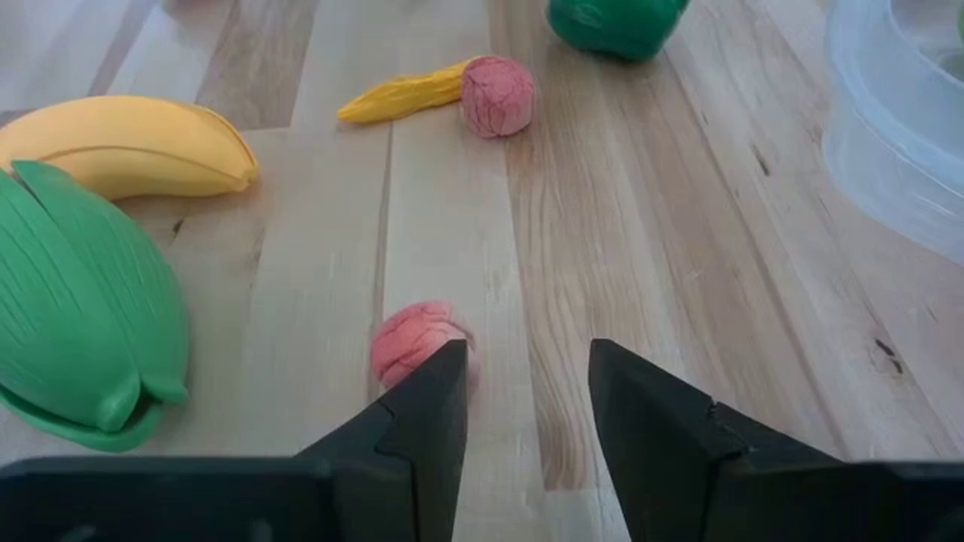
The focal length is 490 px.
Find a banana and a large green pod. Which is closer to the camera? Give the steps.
Banana: pixel (128, 146), depth ≈ 16.1 cm
Large green pod: pixel (83, 325), depth ≈ 11.5 cm
Depths: 11.5 < 16.1
Closer to the camera: large green pod
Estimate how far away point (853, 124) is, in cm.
14.6
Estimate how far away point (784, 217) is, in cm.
16.7
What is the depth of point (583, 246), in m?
0.164
